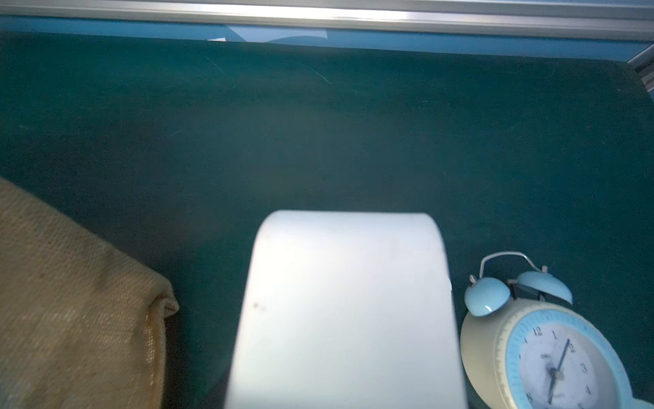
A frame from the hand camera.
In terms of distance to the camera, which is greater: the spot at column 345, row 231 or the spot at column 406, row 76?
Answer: The spot at column 406, row 76, it's more distant.
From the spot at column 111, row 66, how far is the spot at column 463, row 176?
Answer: ~44.9 centimetres
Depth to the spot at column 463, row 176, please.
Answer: Roughly 24.6 centimetres from the viewpoint.
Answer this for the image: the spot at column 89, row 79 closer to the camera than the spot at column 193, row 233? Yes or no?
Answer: no
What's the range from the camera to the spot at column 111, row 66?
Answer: The camera is 29.5 centimetres from the spot at column 111, row 66.
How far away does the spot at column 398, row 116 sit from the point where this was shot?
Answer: The depth is 26.8 centimetres.
